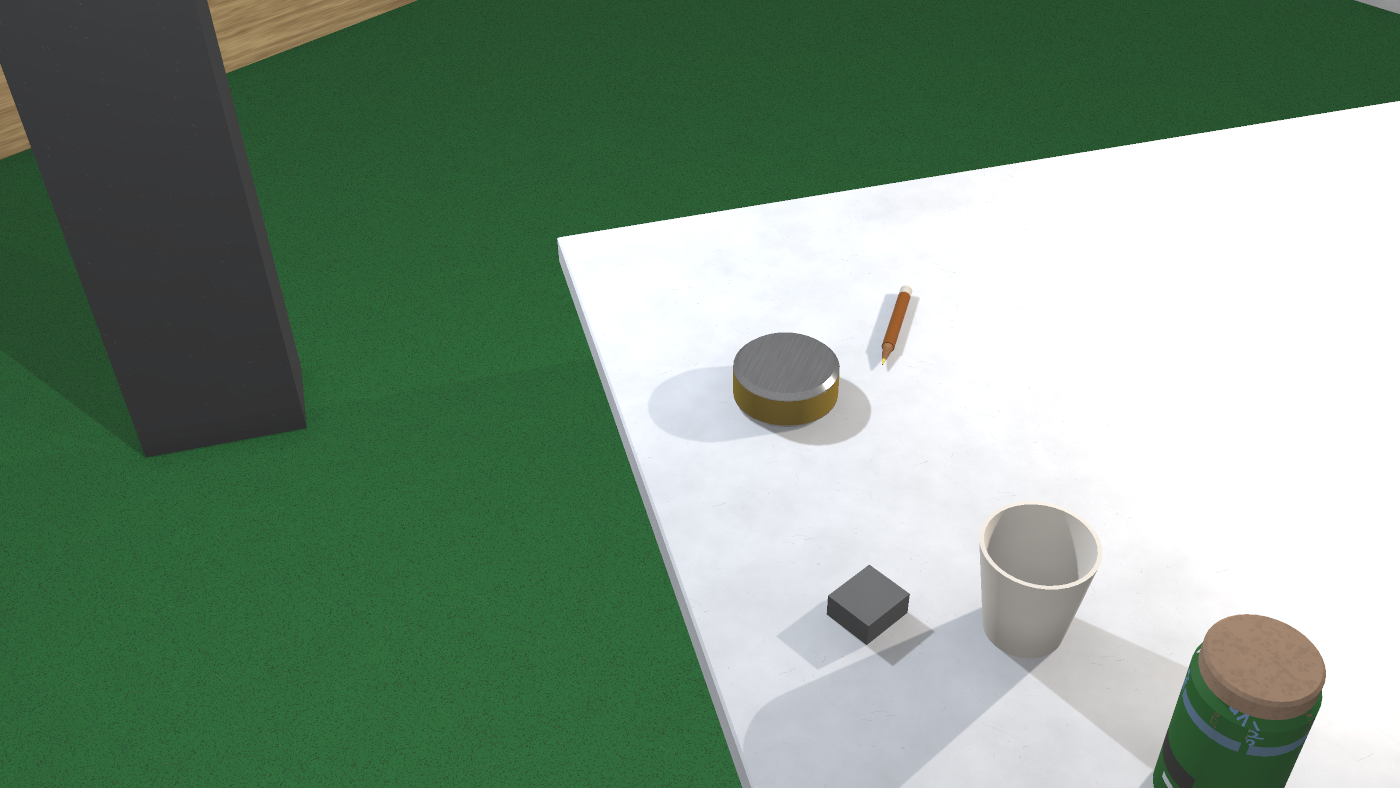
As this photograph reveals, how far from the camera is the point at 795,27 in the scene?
323.3cm

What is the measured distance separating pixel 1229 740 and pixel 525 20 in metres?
2.83

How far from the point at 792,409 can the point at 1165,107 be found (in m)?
2.14

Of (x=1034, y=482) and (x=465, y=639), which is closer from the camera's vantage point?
(x=1034, y=482)

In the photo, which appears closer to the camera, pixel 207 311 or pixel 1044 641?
pixel 1044 641

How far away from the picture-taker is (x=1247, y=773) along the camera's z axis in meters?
0.77

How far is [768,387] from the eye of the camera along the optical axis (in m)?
1.08

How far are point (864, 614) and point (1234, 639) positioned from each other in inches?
9.69

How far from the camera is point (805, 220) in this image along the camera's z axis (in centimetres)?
132.5

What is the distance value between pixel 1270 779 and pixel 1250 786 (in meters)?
0.01

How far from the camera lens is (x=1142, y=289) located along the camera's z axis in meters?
1.23

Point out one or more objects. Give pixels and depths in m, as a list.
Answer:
- pen [896, 321]: 1.185 m
- cup [1038, 559]: 0.939 m

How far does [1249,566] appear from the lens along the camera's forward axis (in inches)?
38.61

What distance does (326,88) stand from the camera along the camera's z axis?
3035 mm

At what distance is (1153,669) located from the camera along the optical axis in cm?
91.3

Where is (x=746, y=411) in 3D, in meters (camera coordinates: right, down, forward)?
(0.037, 0.014, 1.104)

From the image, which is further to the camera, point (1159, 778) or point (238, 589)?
point (238, 589)

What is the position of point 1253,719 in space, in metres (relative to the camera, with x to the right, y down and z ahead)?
(0.296, 0.174, 0.743)
